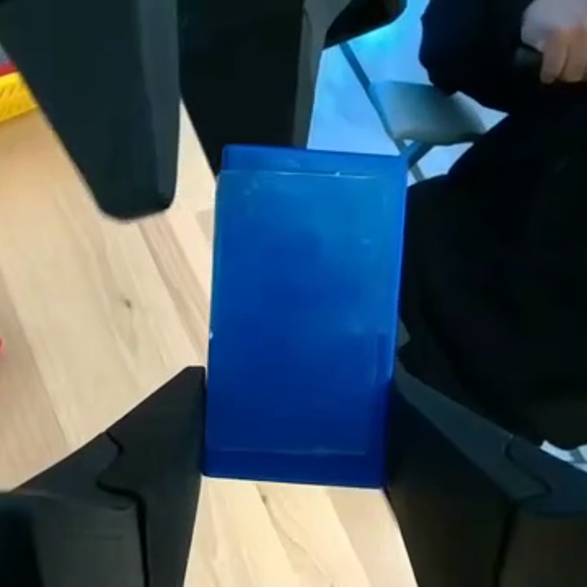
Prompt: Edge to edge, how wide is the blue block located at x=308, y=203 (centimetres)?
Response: ~3.4cm.

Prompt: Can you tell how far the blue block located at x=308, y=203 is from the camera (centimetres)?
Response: ~9.5cm.

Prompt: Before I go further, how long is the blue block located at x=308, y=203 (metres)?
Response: ~0.060m.

